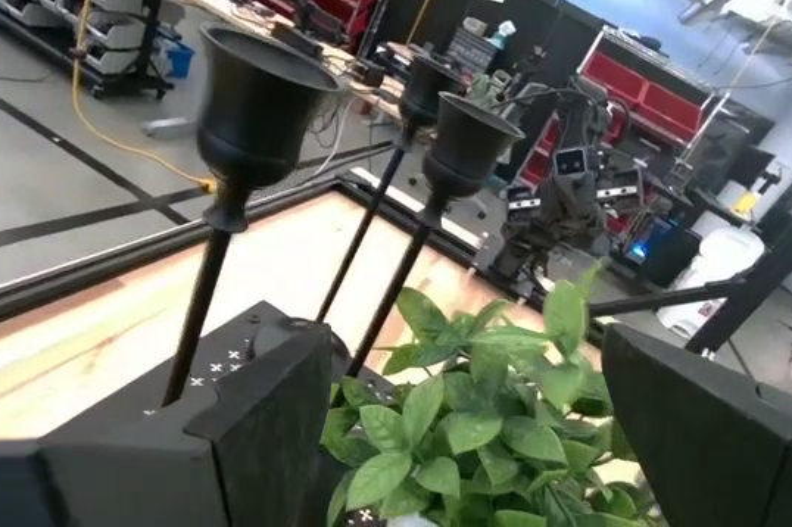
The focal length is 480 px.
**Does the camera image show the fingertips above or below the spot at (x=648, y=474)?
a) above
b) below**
a) above

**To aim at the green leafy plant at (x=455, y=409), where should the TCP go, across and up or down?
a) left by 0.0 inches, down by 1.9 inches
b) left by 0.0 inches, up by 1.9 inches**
a) left by 0.0 inches, down by 1.9 inches

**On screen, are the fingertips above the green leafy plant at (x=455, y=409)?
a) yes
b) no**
a) yes

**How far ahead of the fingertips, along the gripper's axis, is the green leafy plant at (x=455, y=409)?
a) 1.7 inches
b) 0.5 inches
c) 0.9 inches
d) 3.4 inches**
a) 1.7 inches

